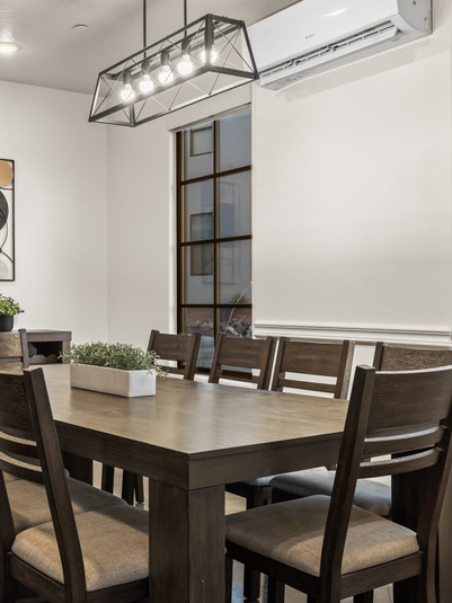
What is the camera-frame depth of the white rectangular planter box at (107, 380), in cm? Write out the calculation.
Edges: (69, 377), (156, 385)
Physical span parallel to the image plane ≈ 29.0 cm
Span in pixels = √((156 - 69)² + (385 - 377)²) = 87 px
Focal length ≈ 740 px
Depth = focal length × physical span / span in pixels = 740 × 29.0 / 87 = 246.7 cm
